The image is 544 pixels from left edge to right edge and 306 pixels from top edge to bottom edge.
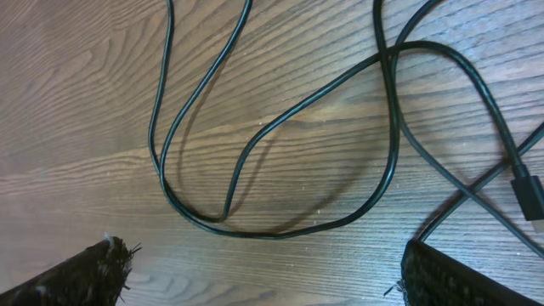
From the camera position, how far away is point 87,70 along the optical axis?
0.328 metres

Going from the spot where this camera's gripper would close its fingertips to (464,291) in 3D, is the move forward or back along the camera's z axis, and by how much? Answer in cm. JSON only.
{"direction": "back", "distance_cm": 2.6}

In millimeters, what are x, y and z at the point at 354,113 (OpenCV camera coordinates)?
(62, -28, 202)

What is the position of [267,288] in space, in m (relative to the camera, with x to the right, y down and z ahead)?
(-0.002, 0.137, 0.274)

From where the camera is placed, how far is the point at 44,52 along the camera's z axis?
0.360 m

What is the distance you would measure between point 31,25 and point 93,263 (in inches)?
17.18

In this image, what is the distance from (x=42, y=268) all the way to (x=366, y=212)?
59.8 cm

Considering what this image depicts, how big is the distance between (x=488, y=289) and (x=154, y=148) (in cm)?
30.0

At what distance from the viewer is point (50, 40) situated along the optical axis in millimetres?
349

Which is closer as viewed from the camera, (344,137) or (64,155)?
(344,137)

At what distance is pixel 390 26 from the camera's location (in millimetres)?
180

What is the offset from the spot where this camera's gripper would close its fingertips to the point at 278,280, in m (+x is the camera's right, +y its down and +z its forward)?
(0.009, 0.090, 0.171)

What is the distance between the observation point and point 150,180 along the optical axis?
0.317 meters

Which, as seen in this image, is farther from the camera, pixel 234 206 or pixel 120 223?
pixel 120 223

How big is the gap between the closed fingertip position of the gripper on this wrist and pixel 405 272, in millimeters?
48

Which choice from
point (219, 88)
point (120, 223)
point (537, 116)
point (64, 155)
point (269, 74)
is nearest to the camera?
point (537, 116)

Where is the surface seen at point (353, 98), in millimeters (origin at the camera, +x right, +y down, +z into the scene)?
(61, -39, 200)

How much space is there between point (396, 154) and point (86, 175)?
38.8 centimetres

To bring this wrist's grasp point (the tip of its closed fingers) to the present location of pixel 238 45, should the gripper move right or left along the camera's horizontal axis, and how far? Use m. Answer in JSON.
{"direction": "left", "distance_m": 0.026}

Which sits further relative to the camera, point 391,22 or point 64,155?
point 64,155

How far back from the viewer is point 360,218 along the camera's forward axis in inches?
8.51

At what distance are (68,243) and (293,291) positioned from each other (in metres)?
0.390

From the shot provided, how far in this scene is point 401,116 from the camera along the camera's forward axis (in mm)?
187

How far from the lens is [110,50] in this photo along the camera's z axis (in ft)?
0.995

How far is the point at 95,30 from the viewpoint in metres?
0.307

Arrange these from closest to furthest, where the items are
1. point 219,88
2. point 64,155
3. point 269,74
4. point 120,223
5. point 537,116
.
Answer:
1. point 537,116
2. point 269,74
3. point 219,88
4. point 120,223
5. point 64,155

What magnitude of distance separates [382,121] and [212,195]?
17.5 cm
